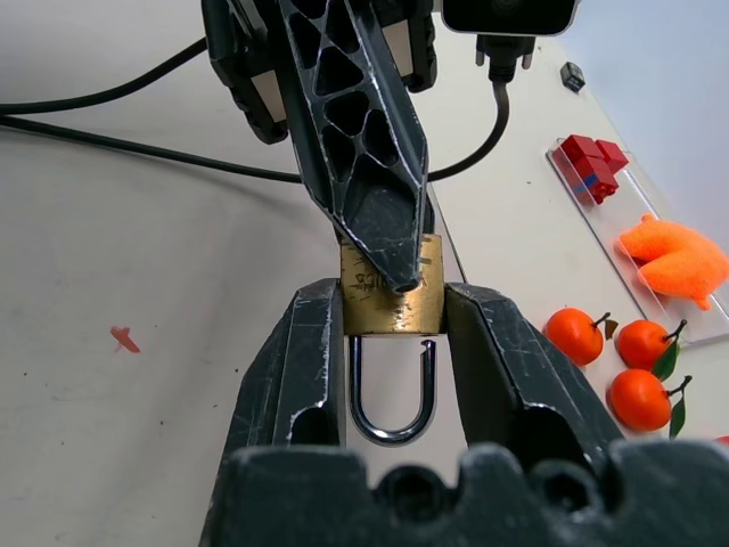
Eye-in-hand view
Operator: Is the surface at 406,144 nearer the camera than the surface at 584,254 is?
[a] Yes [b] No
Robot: [a]
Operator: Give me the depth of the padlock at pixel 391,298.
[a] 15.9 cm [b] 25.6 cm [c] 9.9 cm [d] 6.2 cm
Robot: [c]
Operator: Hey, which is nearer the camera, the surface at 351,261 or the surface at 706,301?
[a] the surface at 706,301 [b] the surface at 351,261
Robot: [b]
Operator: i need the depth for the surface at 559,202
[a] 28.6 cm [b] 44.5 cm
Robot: [b]
